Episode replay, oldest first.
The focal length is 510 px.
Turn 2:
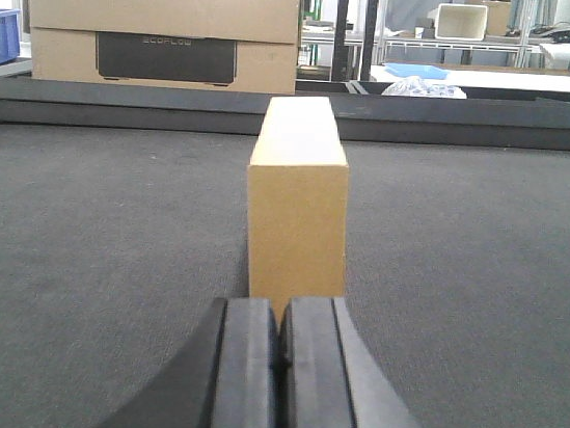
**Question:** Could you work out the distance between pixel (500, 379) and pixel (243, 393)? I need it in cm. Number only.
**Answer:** 32.1

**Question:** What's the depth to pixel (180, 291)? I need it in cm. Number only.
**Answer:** 43.4

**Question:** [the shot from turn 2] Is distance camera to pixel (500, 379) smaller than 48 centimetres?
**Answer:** Yes.

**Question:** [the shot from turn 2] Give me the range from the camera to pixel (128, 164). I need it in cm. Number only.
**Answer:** 74.3

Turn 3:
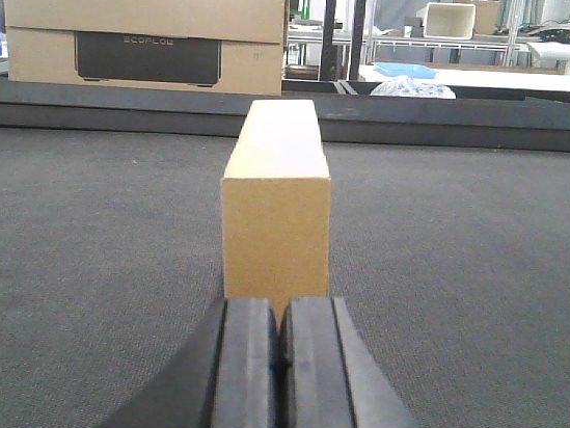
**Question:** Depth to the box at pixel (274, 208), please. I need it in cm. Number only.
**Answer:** 25.1

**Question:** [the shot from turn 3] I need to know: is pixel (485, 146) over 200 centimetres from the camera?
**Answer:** No.

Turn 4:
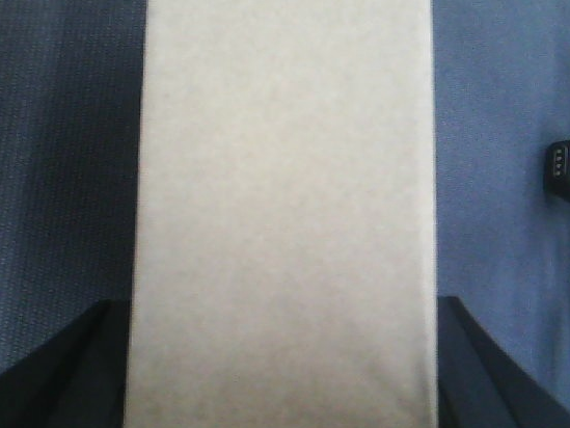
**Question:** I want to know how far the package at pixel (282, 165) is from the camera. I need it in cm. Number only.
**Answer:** 8.1

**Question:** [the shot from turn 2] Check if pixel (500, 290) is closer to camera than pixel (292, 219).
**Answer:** No.

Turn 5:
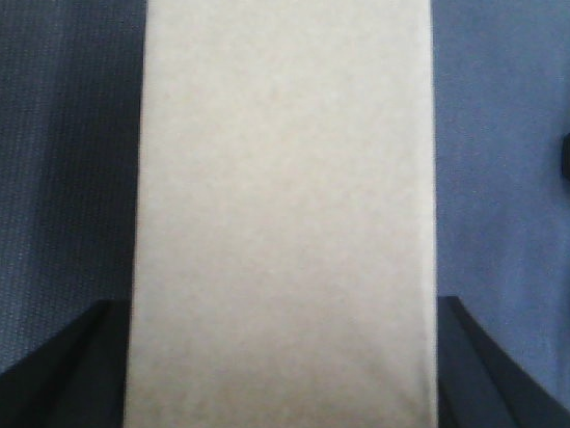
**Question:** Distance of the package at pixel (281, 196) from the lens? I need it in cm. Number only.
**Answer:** 8.0

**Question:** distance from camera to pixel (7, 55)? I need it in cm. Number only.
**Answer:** 21.5

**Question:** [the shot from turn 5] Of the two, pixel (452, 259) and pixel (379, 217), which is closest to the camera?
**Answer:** pixel (379, 217)

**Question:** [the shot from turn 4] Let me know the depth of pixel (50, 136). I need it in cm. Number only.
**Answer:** 19.4

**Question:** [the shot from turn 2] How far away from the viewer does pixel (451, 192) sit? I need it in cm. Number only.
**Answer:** 71.6

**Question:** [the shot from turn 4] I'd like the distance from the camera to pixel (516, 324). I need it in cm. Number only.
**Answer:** 34.7

